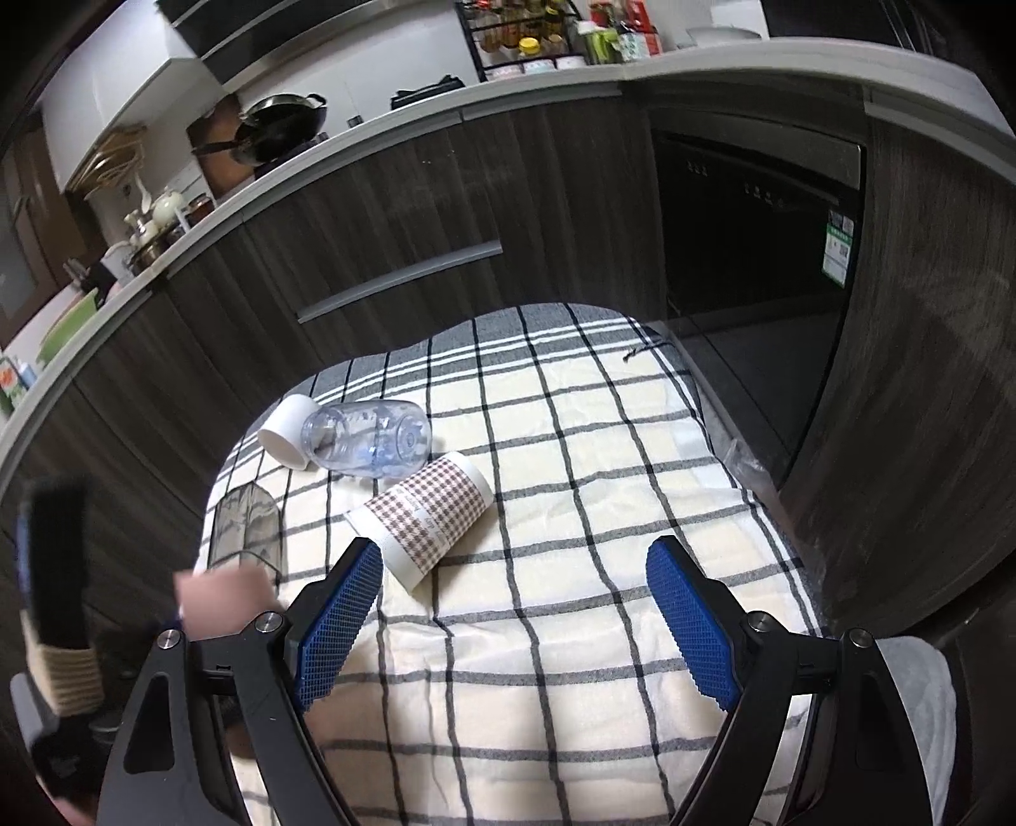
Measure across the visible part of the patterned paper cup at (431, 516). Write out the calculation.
True span ≈ 5.6 cm
Edge pixels: (401, 481), (454, 543)
Span in pixels = sqrt((454 - 401)^2 + (543 - 481)^2) = 82 px
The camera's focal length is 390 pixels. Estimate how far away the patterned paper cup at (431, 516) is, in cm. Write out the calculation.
Depth = focal length * true span / span in pixels = 390 * 5.6 / 82 = 26.6 cm
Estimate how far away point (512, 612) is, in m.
0.242
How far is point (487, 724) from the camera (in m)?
0.192
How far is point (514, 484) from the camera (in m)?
0.316
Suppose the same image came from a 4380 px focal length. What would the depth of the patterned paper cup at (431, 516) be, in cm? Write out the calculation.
Depth = focal length * true span / span in pixels = 4380 * 5.6 / 82 = 299.1 cm
